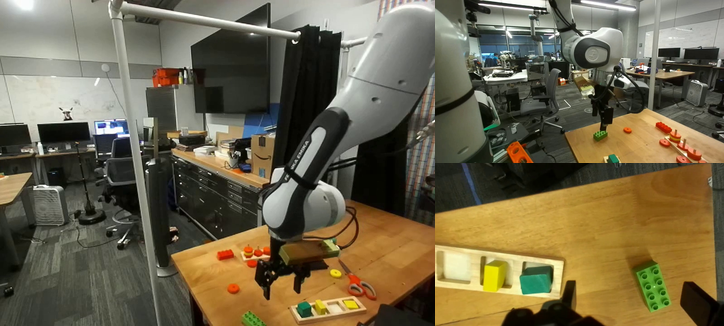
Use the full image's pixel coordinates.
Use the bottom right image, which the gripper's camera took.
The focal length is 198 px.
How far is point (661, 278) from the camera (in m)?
0.261
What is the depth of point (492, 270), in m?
0.244
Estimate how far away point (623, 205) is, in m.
0.258
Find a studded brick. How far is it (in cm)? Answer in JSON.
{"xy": [653, 289], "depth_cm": 26.5}
